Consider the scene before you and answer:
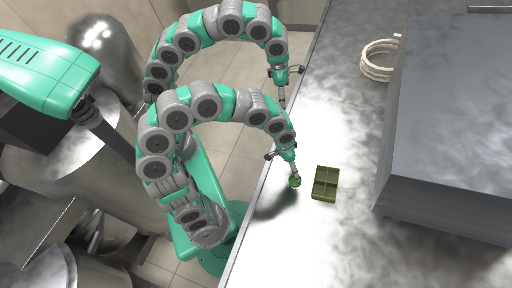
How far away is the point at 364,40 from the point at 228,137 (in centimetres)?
137.9

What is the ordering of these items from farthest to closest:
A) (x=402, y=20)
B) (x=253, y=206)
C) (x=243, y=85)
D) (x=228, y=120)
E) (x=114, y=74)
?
(x=243, y=85), (x=402, y=20), (x=114, y=74), (x=253, y=206), (x=228, y=120)

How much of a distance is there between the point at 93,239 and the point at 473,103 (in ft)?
5.83

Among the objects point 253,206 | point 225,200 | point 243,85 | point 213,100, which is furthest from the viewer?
point 243,85

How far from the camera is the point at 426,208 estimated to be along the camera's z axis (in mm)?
768

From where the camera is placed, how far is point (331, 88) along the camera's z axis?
129.1 centimetres

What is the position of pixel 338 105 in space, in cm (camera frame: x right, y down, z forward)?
(38.9, -18.2, 122.3)

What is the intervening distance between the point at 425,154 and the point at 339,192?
359 mm

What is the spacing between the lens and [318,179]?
1031mm

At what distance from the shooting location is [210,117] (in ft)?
2.10

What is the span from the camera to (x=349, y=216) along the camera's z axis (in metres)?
0.93

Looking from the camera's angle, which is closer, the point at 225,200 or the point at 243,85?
the point at 225,200

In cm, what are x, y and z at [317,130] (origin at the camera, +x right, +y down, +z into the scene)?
(27.6, -6.1, 116.6)

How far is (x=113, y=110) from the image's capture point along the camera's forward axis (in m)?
1.25

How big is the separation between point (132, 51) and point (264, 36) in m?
0.96

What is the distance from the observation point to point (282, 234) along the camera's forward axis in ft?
3.09

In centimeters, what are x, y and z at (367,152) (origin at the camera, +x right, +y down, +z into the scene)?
(45.6, 3.5, 106.1)

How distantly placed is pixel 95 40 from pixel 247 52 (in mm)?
2040

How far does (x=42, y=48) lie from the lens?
0.58 meters

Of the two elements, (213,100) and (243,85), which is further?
(243,85)

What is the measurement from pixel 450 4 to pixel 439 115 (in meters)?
1.17

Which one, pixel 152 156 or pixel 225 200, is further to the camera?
pixel 225 200

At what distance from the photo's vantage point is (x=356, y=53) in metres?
1.40
